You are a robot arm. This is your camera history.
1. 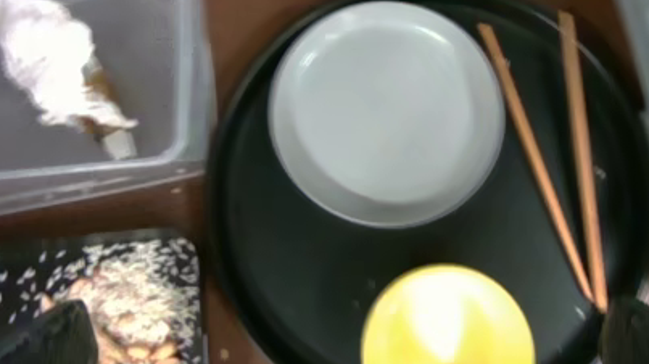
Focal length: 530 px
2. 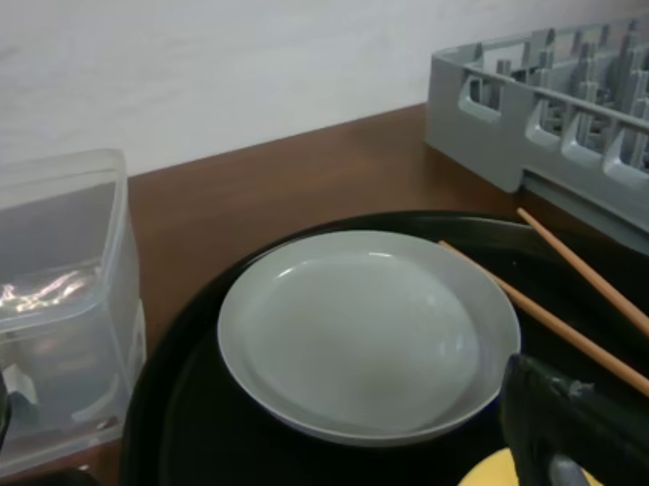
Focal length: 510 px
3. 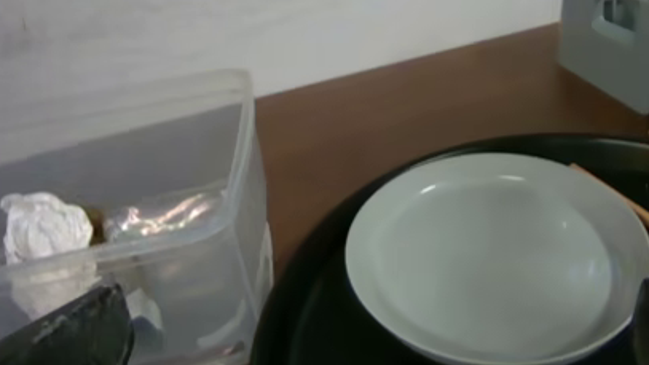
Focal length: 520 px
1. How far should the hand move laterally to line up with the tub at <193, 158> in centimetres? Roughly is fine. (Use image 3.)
16 cm to the left or so.
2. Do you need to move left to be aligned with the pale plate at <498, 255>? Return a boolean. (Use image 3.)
False
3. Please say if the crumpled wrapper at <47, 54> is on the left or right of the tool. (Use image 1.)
Left, judging by the image.
